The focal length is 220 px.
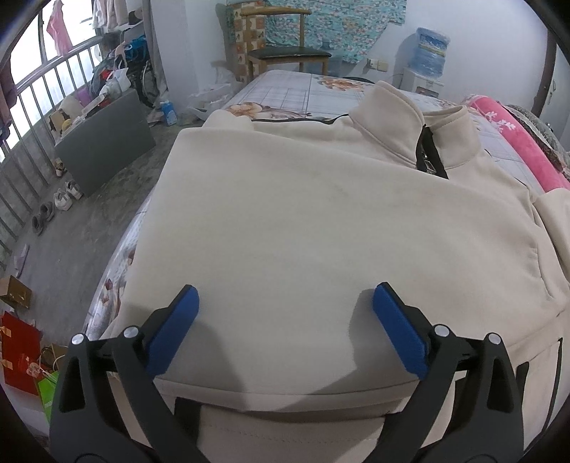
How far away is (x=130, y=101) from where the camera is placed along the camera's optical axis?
2.583ft

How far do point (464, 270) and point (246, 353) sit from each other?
0.145 metres

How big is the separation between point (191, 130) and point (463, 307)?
0.787ft

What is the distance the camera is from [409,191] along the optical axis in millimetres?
141

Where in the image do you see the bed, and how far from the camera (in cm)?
[285,89], 31.5 cm

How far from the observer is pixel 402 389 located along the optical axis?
0.244ft

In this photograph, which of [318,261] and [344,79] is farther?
[344,79]

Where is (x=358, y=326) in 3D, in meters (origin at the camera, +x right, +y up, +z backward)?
(0.036, -0.050, -0.097)

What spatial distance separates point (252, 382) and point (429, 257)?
0.124m

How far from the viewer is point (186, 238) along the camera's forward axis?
116 mm

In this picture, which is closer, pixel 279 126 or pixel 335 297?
pixel 335 297

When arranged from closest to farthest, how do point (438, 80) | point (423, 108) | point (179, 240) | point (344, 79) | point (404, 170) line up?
point (179, 240) < point (404, 170) < point (423, 108) < point (344, 79) < point (438, 80)

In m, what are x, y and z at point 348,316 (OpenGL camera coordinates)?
(0.031, -0.045, -0.100)

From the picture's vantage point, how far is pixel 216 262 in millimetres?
111

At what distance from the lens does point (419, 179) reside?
0.476 feet

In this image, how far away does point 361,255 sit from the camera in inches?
4.64

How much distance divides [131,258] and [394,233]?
7.13 inches

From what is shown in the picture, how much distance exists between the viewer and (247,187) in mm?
138
